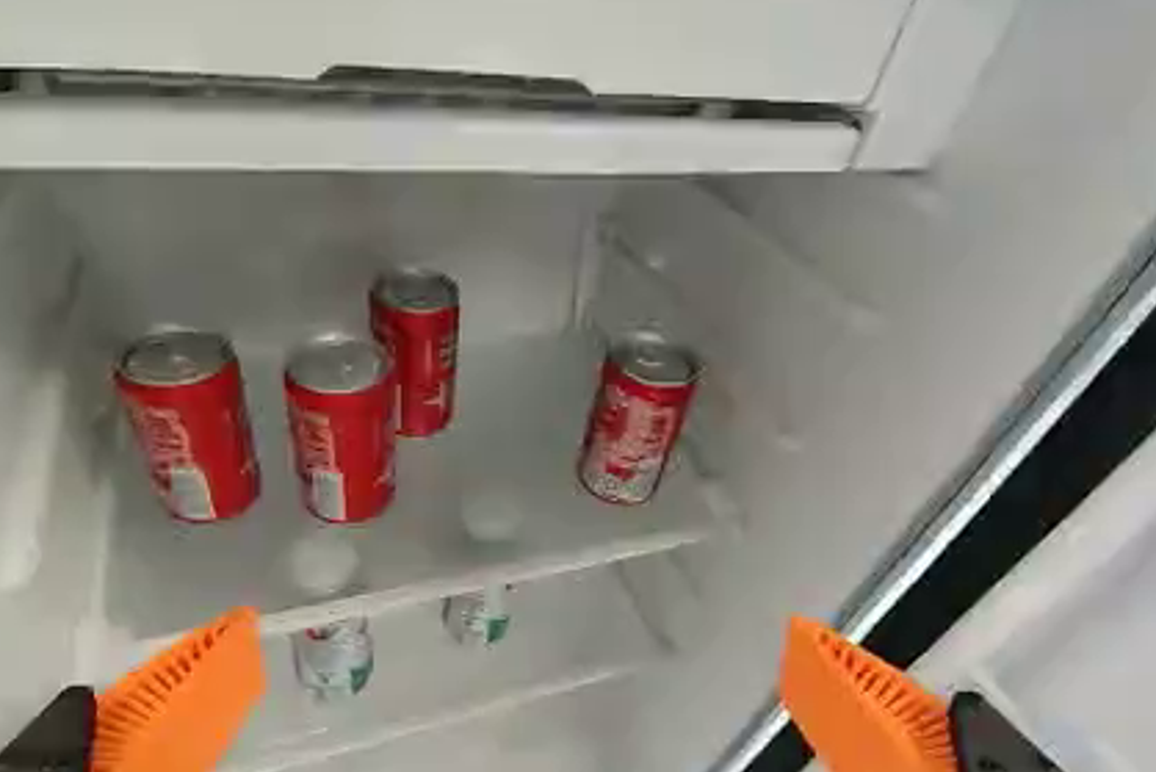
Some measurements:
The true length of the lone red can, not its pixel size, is 0.11 m.
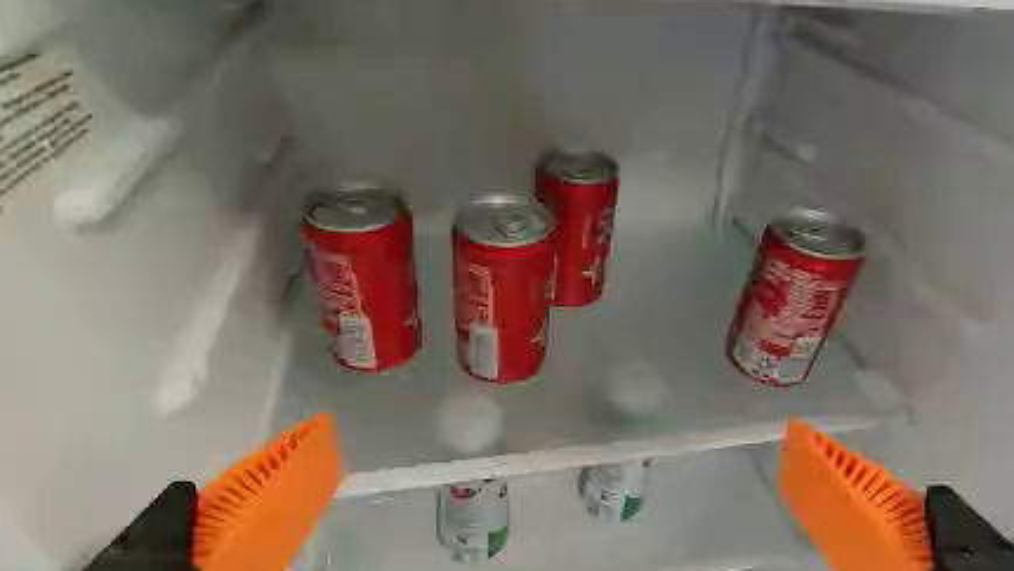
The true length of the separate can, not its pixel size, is 0.11 m.
